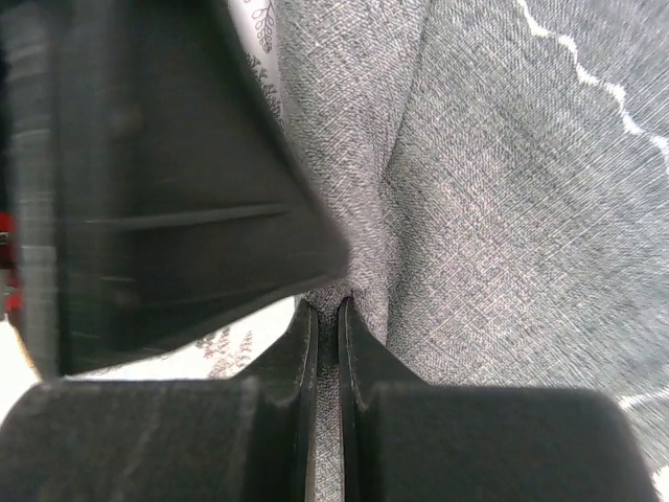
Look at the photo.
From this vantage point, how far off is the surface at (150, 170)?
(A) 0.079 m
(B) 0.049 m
A
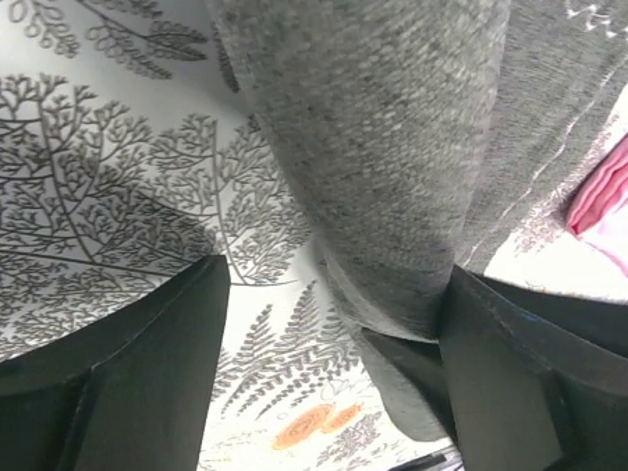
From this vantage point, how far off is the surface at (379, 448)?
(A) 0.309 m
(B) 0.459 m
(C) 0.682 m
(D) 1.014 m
B
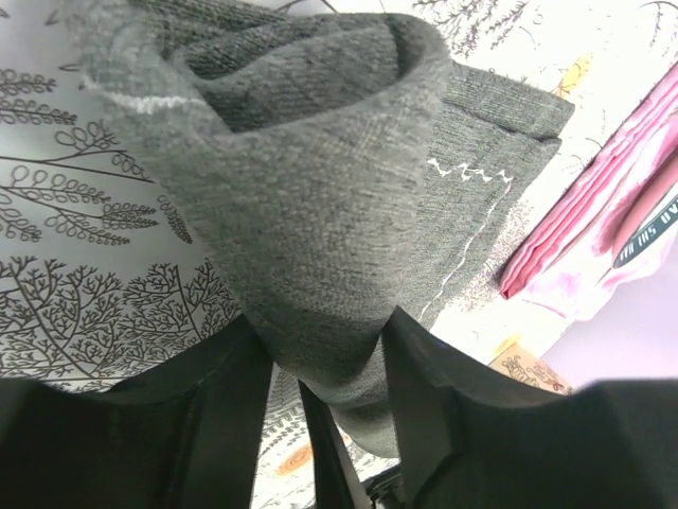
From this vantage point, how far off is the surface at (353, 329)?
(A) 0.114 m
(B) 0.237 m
A
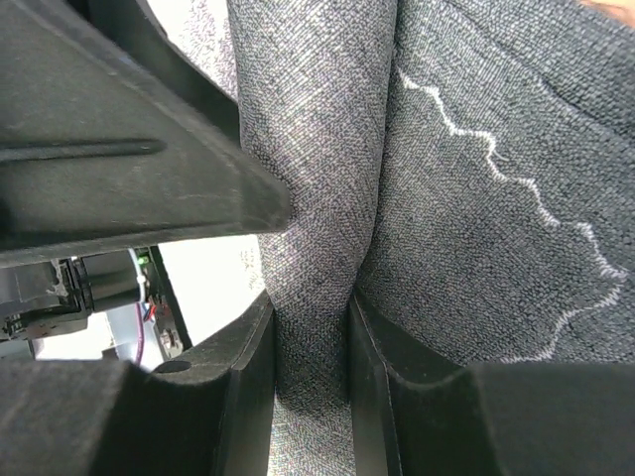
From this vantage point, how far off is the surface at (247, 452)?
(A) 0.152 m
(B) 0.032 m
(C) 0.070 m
C
